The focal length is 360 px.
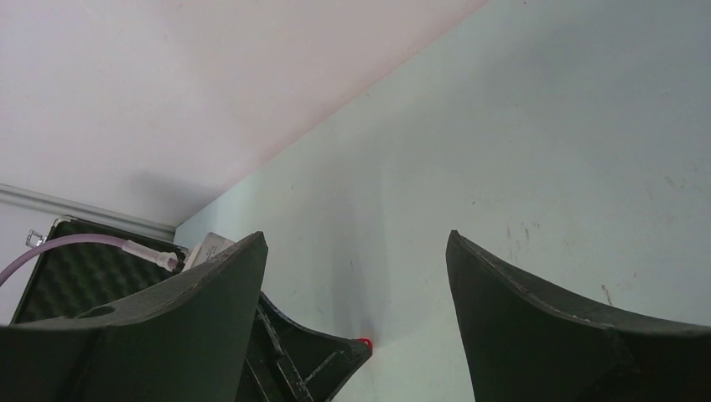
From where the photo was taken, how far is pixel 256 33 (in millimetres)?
416

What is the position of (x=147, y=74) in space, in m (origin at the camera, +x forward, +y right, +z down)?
(0.471, -0.278, -0.166)

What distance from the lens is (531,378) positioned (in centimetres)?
7.9

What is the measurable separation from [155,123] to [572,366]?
2.061 feet

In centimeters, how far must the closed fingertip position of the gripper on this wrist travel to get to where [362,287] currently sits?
23.8

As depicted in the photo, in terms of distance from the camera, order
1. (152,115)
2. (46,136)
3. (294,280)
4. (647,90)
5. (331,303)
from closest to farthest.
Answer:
(647,90) → (331,303) → (294,280) → (152,115) → (46,136)

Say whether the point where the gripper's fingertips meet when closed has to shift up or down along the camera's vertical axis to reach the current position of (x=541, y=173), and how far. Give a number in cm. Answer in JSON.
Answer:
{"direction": "up", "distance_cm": 3.8}

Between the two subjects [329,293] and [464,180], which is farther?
[329,293]

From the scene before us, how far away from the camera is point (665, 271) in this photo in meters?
0.206

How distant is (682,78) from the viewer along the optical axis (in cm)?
23.1

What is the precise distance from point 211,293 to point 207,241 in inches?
8.15

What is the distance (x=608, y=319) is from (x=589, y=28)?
30.5cm

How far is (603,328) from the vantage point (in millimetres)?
58

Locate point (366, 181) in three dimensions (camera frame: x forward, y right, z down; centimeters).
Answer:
(42.6, 1.0, -2.3)

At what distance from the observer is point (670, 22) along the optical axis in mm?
246

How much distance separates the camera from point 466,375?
0.884ft

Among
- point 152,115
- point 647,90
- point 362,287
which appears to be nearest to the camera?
point 647,90

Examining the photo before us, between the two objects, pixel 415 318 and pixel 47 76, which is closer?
pixel 415 318

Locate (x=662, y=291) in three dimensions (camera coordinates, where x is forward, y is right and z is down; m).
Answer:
(0.204, 0.174, 0.052)

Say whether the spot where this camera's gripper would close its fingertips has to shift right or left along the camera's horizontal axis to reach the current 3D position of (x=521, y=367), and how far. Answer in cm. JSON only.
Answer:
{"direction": "right", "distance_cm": 4.0}

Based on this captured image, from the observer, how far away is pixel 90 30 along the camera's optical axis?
16.14 inches

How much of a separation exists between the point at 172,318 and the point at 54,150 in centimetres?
74.8

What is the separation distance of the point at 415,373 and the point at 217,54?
0.417 meters

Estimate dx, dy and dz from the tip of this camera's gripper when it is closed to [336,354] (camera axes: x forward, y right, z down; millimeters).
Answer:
(149, -17, 111)

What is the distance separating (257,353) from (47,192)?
2.548 ft

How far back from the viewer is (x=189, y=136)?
58.8 cm

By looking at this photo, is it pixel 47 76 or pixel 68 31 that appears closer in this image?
pixel 68 31
